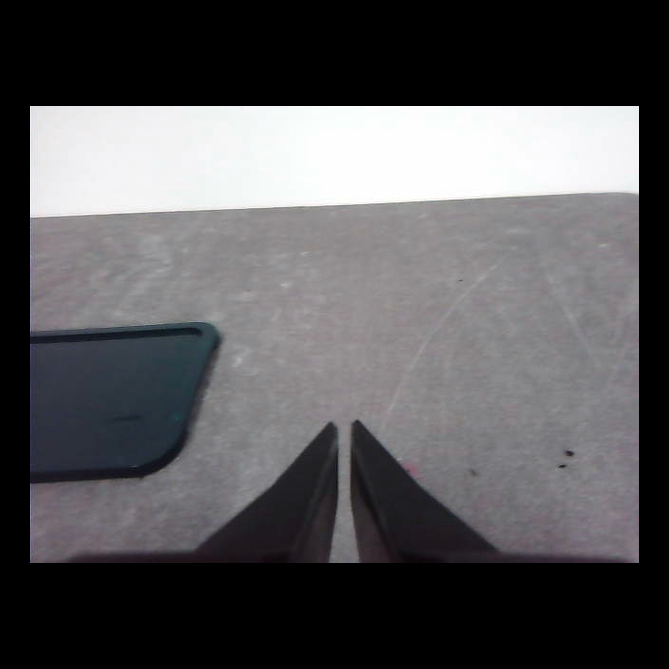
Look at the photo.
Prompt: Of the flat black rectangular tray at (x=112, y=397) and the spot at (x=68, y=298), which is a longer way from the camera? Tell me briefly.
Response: The spot at (x=68, y=298).

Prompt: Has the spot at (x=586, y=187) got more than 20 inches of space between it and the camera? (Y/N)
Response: Y

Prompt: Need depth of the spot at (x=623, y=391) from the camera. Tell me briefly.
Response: 12.0 inches, roughly.

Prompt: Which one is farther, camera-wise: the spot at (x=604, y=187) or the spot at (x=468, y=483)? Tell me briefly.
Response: The spot at (x=604, y=187) is more distant.

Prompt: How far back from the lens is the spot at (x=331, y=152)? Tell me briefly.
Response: I'd say 25.4 inches.

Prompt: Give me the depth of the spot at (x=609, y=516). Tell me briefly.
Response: About 8.9 inches from the camera.

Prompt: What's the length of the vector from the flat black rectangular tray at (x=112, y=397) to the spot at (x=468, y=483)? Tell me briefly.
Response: That's roughly 9.9 inches.

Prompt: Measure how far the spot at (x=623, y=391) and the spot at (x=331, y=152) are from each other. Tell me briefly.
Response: approx 20.1 inches

